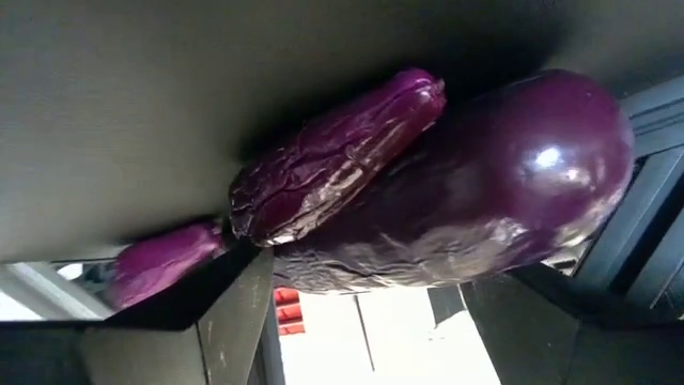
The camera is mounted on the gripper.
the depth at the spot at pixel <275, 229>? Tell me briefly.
Its depth is about 0.078m.
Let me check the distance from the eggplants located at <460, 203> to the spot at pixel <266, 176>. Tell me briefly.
Approximately 0.041m.
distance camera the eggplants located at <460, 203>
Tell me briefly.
Its depth is about 0.063m.
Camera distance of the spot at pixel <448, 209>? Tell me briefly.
Depth: 0.065m.
